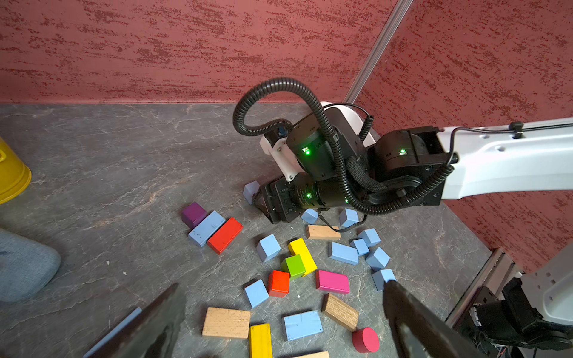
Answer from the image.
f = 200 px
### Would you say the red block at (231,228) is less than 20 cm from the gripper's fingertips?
No

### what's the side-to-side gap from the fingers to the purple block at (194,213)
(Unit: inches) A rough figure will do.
6 to the left

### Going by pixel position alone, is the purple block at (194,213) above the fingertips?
Yes

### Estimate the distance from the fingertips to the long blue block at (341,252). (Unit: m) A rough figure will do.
0.35

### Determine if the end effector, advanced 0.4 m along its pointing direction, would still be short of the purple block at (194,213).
No

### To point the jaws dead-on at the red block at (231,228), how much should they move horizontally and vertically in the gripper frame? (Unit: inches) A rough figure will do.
4 to the left, then 6 down

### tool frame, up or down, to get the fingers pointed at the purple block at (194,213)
down

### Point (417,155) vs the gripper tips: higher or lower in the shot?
Higher

